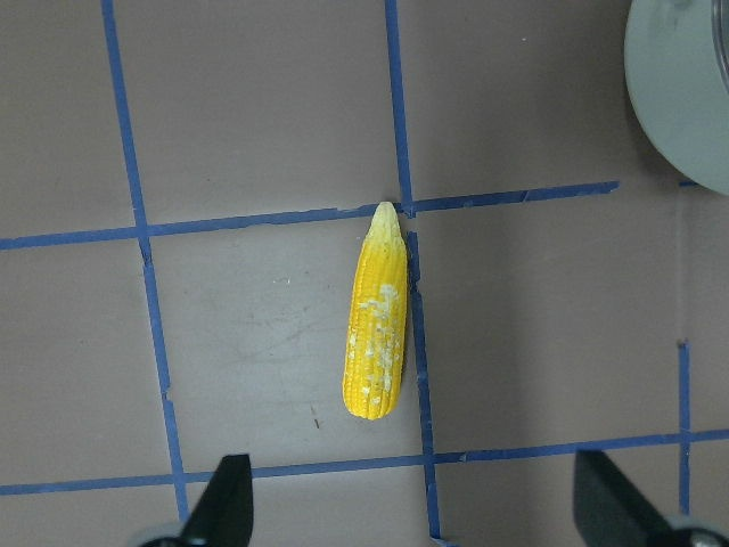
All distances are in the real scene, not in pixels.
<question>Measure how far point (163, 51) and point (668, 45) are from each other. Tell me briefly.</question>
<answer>Point (163, 51) and point (668, 45) sit about 15.7 in from each other.</answer>
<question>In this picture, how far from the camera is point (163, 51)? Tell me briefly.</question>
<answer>Point (163, 51) has a depth from the camera of 18.0 in.</answer>
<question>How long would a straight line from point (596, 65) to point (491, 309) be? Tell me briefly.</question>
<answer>Straight-line distance, point (596, 65) to point (491, 309): 9.0 in.</answer>
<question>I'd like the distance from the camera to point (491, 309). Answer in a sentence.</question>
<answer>From where the picture was taken, point (491, 309) is about 19.1 in away.</answer>
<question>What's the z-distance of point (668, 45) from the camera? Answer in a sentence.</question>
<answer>The estimated depth of point (668, 45) from the camera is 14.3 in.</answer>
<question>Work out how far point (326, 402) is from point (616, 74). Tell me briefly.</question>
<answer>The 3D distance between point (326, 402) and point (616, 74) comes to 15.4 in.</answer>
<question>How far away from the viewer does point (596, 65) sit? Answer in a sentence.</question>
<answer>In this image, the depth of point (596, 65) is roughly 17.7 in.</answer>
